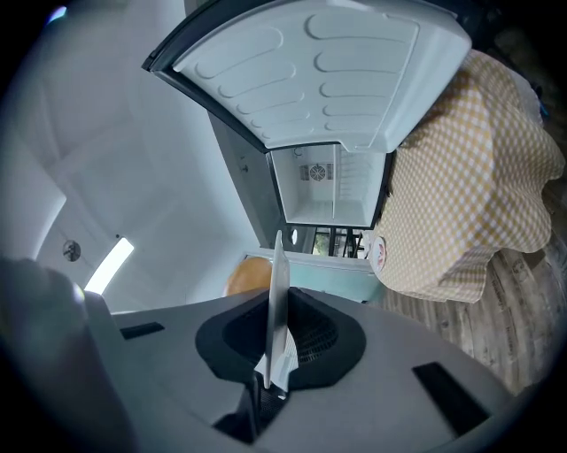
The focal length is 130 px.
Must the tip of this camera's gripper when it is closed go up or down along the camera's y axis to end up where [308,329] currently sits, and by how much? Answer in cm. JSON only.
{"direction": "down", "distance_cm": 2.1}

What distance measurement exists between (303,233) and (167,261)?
3865 millimetres

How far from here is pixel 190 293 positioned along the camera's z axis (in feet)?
5.85

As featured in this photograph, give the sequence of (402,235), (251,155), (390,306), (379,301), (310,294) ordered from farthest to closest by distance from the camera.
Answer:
1. (251,155)
2. (379,301)
3. (390,306)
4. (402,235)
5. (310,294)

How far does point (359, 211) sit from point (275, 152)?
0.52 meters

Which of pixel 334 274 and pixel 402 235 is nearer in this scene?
pixel 402 235

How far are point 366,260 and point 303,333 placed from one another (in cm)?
208.0

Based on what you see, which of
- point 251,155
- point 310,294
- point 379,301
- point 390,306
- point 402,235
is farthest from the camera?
point 251,155

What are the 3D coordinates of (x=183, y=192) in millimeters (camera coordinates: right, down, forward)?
(-1794, -529, 2042)

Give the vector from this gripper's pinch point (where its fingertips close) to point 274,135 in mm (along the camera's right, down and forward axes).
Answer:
(-22, -306, 246)

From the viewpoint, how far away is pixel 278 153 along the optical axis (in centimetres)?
51.5

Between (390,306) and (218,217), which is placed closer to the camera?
(390,306)

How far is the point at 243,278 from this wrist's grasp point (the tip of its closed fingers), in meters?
0.04

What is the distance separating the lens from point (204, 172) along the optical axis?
1655mm

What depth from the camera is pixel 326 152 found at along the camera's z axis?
61.4 centimetres

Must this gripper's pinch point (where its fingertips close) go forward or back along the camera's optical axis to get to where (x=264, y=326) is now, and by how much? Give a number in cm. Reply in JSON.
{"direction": "back", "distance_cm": 2.5}

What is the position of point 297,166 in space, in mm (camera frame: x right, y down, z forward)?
(73, -307, 711)

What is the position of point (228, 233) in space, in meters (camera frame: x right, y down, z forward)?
(-1.094, 0.220, 2.497)

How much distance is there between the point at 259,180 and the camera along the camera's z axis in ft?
10.95

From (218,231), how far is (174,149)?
5.472ft

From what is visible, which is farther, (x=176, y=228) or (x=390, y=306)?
(x=176, y=228)

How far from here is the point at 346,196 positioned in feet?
2.43

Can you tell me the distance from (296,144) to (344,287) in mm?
2312

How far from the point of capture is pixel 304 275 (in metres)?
2.07

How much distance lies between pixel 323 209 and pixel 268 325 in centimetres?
70.9

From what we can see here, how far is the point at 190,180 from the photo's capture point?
1.83 metres

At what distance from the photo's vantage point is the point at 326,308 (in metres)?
0.07
